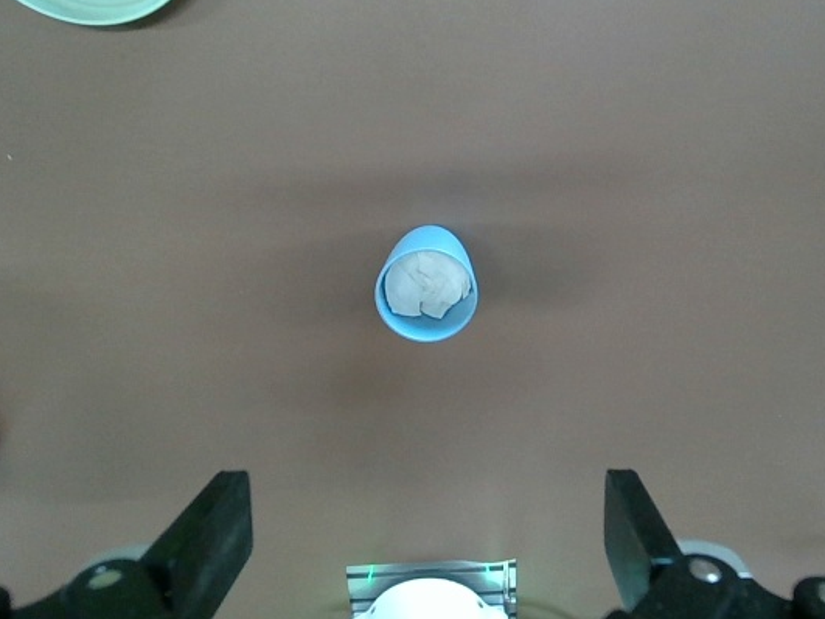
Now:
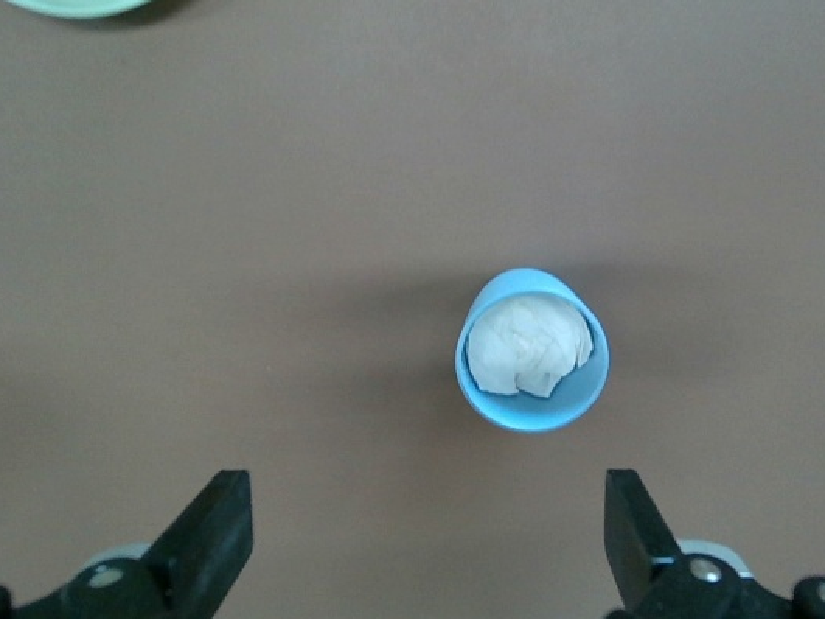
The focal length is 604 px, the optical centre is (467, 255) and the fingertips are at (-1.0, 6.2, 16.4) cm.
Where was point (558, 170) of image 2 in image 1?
[459, 154]
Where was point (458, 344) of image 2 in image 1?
[377, 282]
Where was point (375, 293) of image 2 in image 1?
[319, 239]
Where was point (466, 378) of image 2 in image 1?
[383, 305]
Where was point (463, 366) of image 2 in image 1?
[381, 296]
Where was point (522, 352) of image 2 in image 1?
[426, 286]
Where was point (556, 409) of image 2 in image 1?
[445, 327]
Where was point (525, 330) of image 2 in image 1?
[428, 272]
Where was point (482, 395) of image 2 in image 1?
[394, 317]
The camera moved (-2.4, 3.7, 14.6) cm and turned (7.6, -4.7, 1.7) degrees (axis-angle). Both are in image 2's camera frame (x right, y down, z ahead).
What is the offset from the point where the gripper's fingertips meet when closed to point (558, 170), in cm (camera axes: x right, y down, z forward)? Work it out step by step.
In image 1: (459, 154)
Lens distortion: small
Corrected for the turn = (459, 154) rotated by (-7.6, 4.7, -1.7) degrees = (507, 234)
Shift in y = 234 - 170 = 64 px
Pixels from centre = 234 - 255 = -21 px
Depth = (focal length · move down - pixels from centre · move ahead) / shift = (604 · 3.7 - (-21) · 14.6) / 64 = (2234.8 - (-306.6)) / 64 = 2541.4 / 64 = 39.7 cm
Right of the camera = (x - centre x) · depth / focal length = (558 - 467) · 39.7 / 604 = 6.0 cm
Down from the camera = (y - centre y) · depth / focal length = (170 - 255) · 39.7 / 604 = -5.6 cm
Offset = (right, down, depth) - fingertips = (6.0, -5.6, 39.7) - (-1.0, 6.2, 16.4) = (7.0, -11.8, 23.3) cm
Would the fingertips close on that exact spot? no
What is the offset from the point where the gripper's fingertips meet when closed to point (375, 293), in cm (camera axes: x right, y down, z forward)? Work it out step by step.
In image 1: (319, 239)
Lens distortion: small
Corrected for the turn = (319, 239) rotated by (-7.6, 4.7, -1.7) degrees = (371, 323)
Shift in y = 323 - 293 = 30 px
Pixels from centre = 323 - 255 = 68 px
Depth = (focal length · move down - pixels from centre · move ahead) / shift = (604 · 3.7 - 68 · 14.6) / 30 = (2234.8 - 992.8) / 30 = 1242 / 30 = 41.4 cm
Right of the camera = (x - centre x) · depth / focal length = (375 - 467) · 41.4 / 604 = -6.3 cm
Down from the camera = (y - centre y) · depth / focal length = (293 - 255) · 41.4 / 604 = 2.6 cm
Offset = (right, down, depth) - fingertips = (-6.3, 2.6, 41.4) - (-1.0, 6.2, 16.4) = (-5.3, -3.6, 25.0) cm
Would the fingertips close on that exact spot? no
